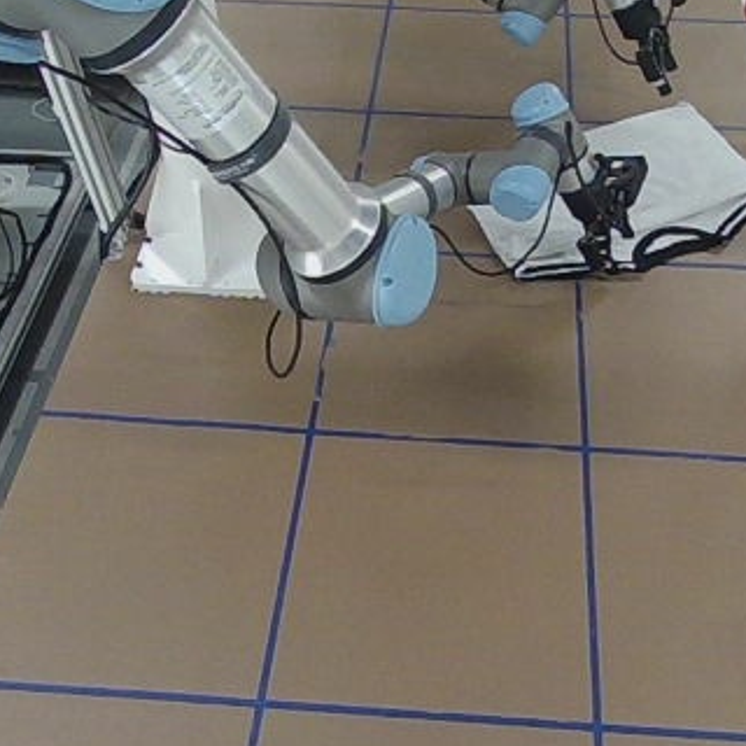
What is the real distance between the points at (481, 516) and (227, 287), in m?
0.584
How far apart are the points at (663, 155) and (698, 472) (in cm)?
72.3
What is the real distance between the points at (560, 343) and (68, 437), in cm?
75.2
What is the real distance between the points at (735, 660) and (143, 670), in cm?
72.4
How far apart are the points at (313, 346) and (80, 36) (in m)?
0.743
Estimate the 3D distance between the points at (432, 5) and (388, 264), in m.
1.380
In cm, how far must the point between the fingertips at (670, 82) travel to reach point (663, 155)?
12.9
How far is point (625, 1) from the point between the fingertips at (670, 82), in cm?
18.6
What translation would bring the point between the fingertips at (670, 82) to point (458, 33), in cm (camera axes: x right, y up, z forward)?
-38.5, 22.7, 27.2
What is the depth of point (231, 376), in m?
1.312
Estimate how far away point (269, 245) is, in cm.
95.9
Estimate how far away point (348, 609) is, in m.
1.092
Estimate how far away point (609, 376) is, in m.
1.318
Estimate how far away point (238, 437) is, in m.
1.245
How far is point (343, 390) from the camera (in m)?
1.298
